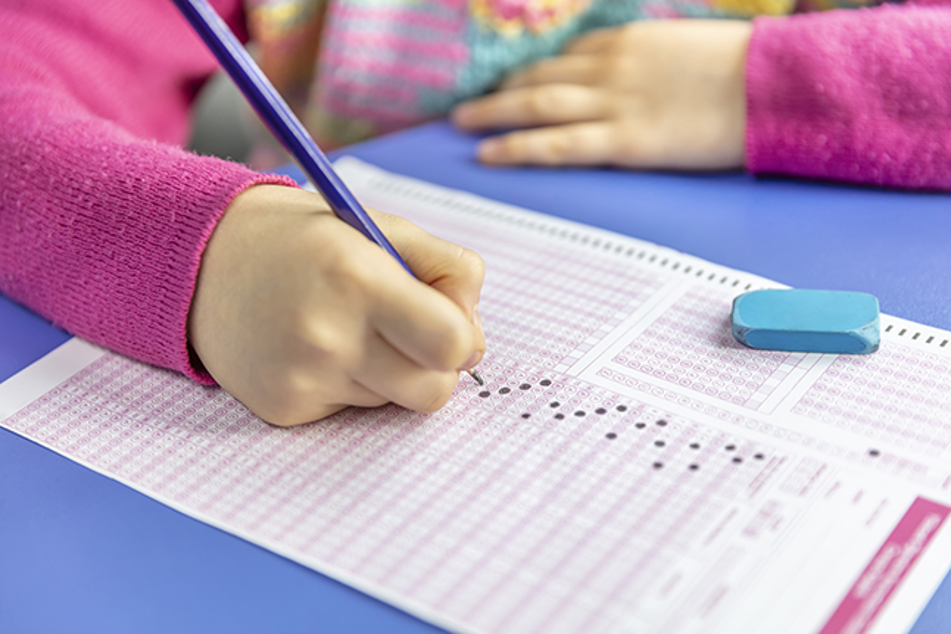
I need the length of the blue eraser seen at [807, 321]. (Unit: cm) 4.2 centimeters
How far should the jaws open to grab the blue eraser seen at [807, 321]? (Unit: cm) 1.8 centimeters
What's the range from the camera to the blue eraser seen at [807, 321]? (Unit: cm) 39.1 centimeters
